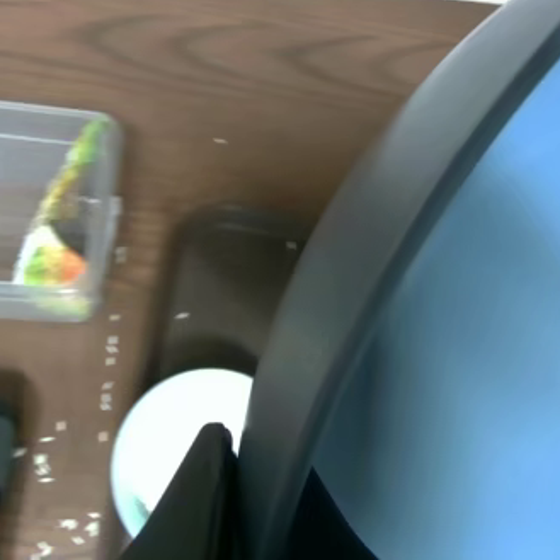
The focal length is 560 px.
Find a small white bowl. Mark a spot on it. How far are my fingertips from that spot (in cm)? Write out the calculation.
Where the fingertips would meet: pixel (240, 450), depth ≈ 9.5 cm
Small white bowl: pixel (201, 397), depth ≈ 37.7 cm
Forward = object depth − fingertip depth = 37.7 − 9.5 = 28.2 cm
Right of the fingertips ≈ -2.9 cm
Down from the fingertips ≈ 6.4 cm
Total distance = √(forward² + right² + down²) = √(28.2² + (-2.9)² + 6.4²) = 29.1 cm
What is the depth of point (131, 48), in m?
0.525
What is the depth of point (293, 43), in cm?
55.1
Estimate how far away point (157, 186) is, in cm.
47.1
